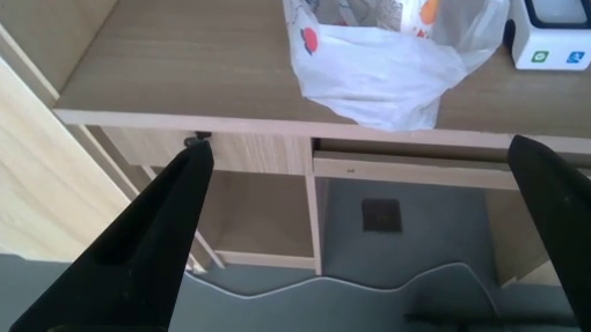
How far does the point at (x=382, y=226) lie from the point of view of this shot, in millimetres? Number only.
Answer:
1136
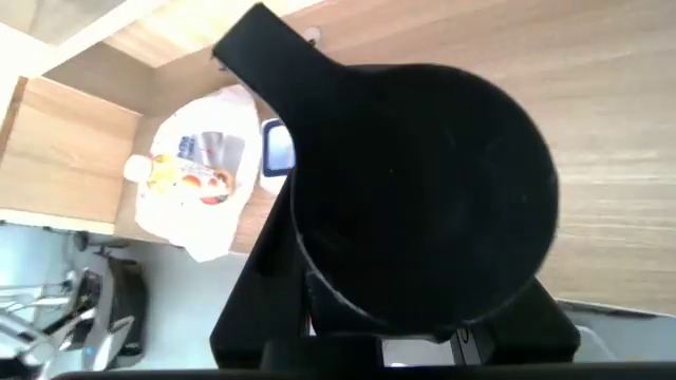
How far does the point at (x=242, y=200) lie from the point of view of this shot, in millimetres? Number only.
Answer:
583
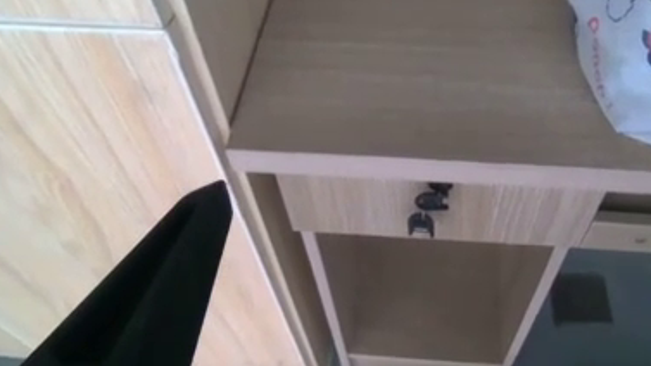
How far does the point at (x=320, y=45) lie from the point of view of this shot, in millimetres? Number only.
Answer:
541
